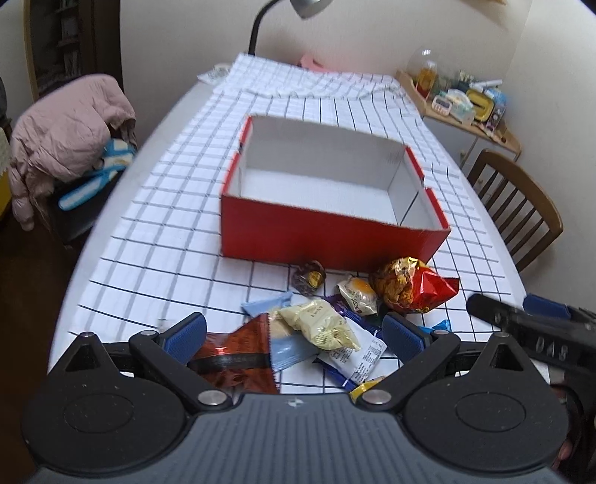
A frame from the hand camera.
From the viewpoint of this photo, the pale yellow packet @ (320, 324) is 25.2 cm away.
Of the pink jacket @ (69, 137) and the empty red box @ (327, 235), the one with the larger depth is the pink jacket.
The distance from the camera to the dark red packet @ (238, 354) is 23.1 cm.
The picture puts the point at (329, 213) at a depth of 28.7 cm.
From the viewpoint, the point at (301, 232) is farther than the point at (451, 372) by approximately 23.3 cm.
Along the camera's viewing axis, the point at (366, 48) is 96.2 cm out.
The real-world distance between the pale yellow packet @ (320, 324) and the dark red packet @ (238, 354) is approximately 8.0 cm.
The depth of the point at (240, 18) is 84.2 cm.
